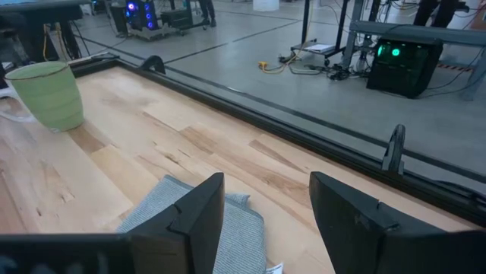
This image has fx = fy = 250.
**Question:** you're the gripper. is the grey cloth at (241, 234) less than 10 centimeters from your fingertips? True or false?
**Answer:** false

